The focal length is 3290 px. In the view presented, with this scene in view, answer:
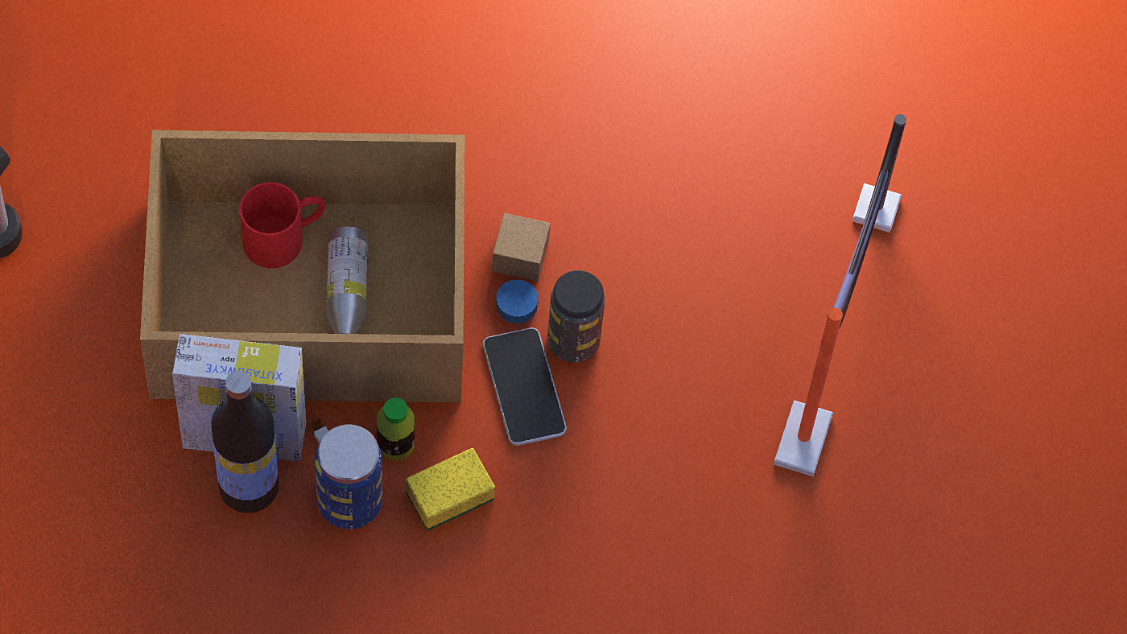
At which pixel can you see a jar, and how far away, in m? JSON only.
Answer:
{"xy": [575, 316], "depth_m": 4.156}

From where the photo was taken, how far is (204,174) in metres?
4.288

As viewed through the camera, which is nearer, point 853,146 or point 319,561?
point 319,561

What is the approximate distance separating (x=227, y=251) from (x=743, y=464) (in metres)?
0.734

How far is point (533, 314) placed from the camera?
4.298 m

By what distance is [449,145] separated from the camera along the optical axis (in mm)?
4226

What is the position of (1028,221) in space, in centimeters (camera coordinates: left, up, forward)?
(-62.2, 12.8, 439.8)

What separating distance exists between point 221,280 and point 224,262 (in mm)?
26

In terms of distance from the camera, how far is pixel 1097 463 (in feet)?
13.911

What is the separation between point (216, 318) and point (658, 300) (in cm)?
57.9

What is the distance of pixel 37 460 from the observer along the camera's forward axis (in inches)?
164.43

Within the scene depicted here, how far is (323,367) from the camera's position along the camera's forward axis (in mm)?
4145

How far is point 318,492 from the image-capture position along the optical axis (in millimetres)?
4109

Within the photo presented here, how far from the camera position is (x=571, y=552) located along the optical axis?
13.619 ft

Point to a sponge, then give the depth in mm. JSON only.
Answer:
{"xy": [450, 489], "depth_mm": 4140}

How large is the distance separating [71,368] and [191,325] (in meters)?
0.165

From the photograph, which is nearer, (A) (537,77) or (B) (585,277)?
(B) (585,277)

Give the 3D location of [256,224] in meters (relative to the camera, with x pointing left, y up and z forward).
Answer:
(0.405, 0.122, 4.337)
